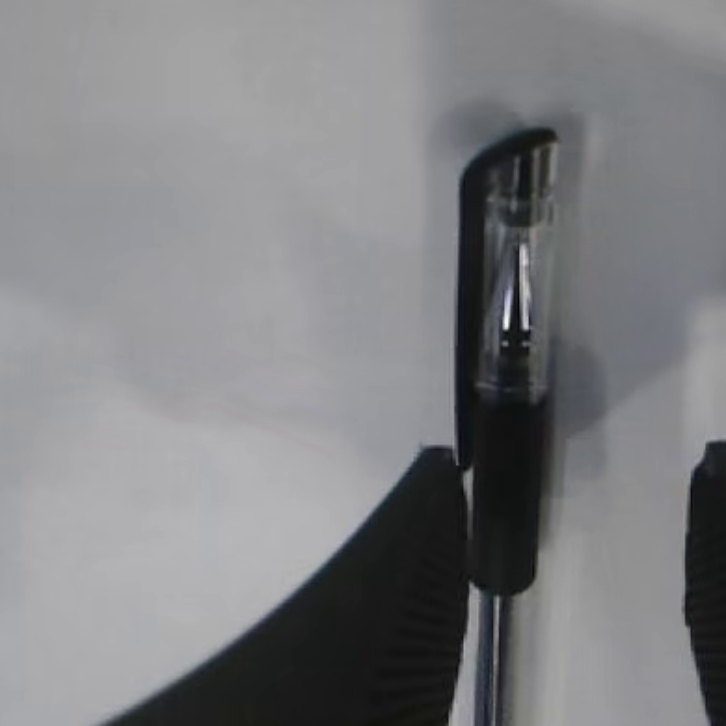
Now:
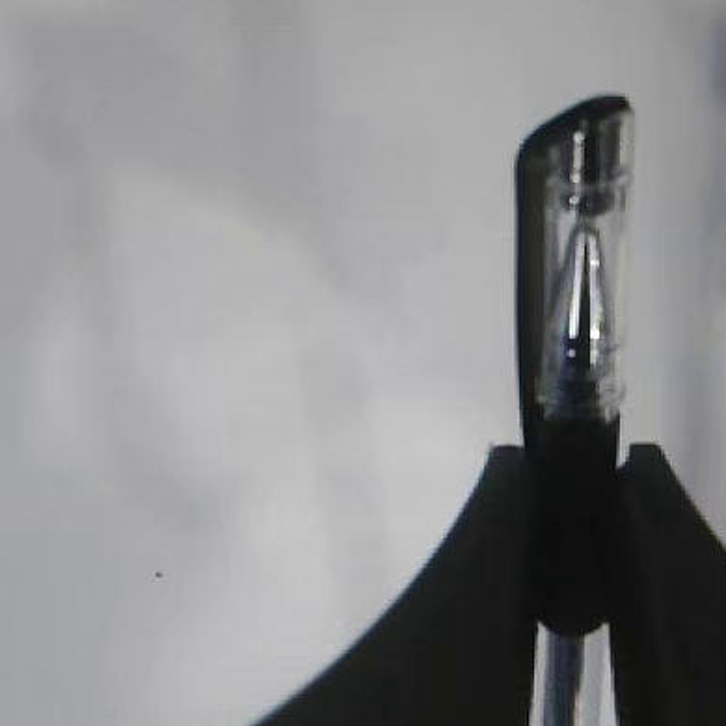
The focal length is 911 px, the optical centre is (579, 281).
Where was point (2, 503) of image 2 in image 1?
out of view
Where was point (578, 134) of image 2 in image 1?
moved
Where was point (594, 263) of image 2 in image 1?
moved
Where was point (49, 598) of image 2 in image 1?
out of view
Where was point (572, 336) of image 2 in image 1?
moved
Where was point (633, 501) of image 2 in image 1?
on the gripper
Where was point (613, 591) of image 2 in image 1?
on the gripper
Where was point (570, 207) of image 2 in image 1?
moved
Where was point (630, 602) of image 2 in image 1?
on the gripper
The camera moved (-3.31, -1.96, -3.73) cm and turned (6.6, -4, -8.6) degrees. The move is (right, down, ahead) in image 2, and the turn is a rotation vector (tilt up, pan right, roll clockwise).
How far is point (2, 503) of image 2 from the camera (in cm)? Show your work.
Match in image 1: out of view, so can't triangulate
Depth ≈ 19.3 cm
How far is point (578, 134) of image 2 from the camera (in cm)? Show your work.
Match in image 1: it moved, so can't triangulate
Depth ≈ 9.5 cm
